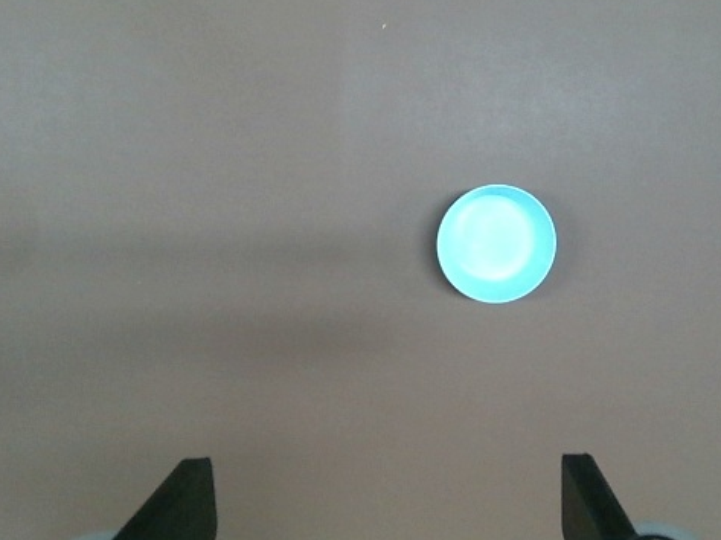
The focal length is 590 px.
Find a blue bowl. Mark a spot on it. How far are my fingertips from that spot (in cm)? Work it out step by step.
Where the fingertips would meet: at (388, 465), depth ~ 16.4 cm
Blue bowl: at (496, 234), depth ~ 62.2 cm
Forward = object depth - fingertip depth = 62.2 - 16.4 = 45.8 cm
Right of the fingertips ~ 8.3 cm
Down from the fingertips ~ -7.7 cm
Total distance = sqrt(forward**2 + right**2 + down**2) = sqrt(45.8**2 + 8.3**2 + (-7.7)**2) = 47.2 cm
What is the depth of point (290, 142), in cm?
61.6
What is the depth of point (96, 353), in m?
0.65
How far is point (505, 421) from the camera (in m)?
0.67
